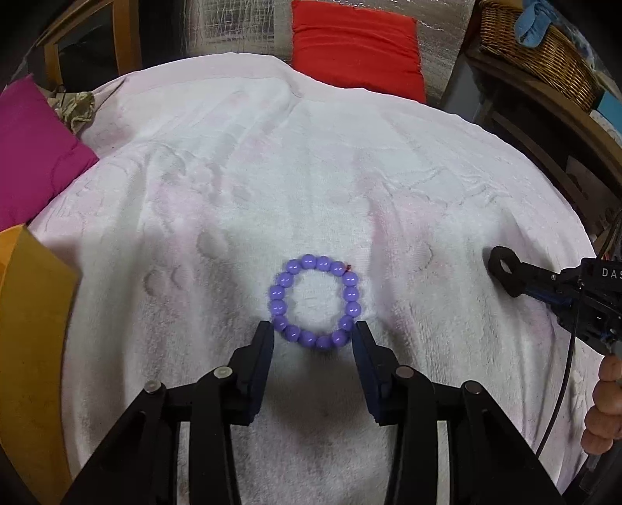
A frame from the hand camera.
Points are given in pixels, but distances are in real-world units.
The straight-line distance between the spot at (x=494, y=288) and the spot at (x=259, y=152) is 8.9 inches.
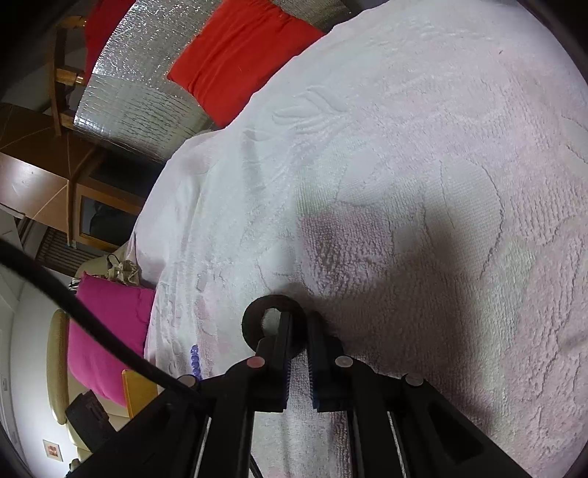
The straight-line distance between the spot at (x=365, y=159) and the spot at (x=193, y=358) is 10.0 inches.
